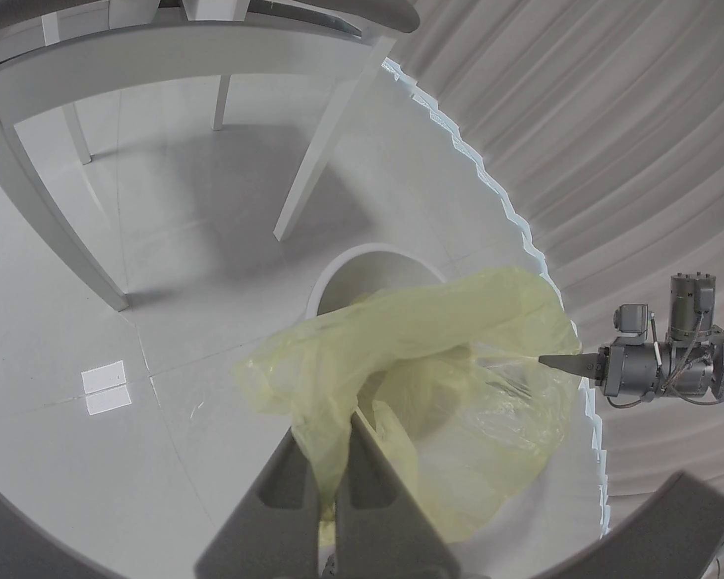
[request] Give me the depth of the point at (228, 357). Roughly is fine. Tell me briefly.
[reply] 39cm from the camera.
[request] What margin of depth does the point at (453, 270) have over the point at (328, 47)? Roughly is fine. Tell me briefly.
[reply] Roughly 60cm farther from the camera.
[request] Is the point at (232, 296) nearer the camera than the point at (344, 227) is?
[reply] Yes
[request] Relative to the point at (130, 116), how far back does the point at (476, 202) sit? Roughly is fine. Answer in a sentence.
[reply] I'd say 66cm.
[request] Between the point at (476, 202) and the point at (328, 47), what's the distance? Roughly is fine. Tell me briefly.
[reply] Close to 105cm.
